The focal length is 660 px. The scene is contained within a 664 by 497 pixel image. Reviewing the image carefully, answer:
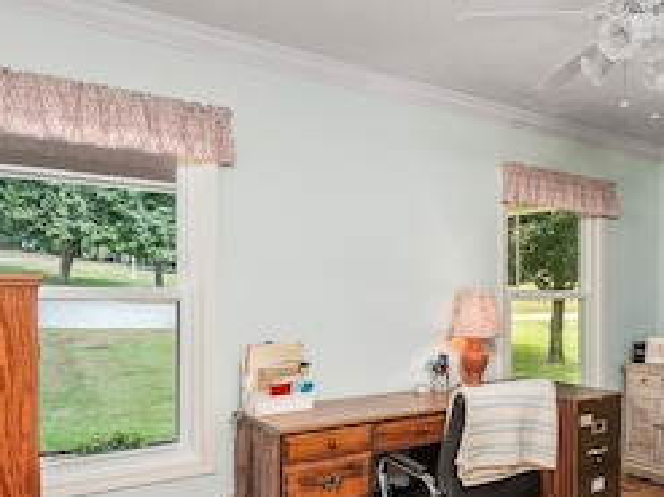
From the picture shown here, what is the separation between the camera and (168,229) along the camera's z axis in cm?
308

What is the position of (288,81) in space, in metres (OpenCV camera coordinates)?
(-0.14, -0.76, 3.25)

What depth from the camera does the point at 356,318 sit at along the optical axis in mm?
3322

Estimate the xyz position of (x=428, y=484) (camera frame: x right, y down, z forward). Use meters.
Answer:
(0.38, 0.88, 2.38)

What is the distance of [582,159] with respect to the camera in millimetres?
4089

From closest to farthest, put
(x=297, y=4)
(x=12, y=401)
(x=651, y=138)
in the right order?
1. (x=12, y=401)
2. (x=297, y=4)
3. (x=651, y=138)

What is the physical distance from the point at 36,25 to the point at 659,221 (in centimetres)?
380

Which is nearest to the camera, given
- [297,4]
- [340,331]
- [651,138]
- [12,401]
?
[12,401]

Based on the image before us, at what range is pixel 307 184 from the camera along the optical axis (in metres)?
3.26

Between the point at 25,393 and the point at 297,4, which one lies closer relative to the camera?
the point at 25,393

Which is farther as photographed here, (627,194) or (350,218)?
(627,194)

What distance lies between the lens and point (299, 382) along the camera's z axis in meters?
3.00

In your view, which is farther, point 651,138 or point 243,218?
point 651,138

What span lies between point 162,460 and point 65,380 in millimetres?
495

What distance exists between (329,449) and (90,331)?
3.52 ft

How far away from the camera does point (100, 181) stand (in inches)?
118

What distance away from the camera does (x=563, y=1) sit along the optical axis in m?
2.38

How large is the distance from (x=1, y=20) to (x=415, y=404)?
217cm

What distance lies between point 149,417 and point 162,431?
0.08 metres

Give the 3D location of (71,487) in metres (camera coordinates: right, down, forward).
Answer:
(-0.93, 0.92, 2.77)

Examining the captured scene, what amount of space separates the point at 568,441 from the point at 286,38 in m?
2.22

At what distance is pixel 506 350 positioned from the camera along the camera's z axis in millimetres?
3725

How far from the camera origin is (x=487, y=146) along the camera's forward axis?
12.3 feet
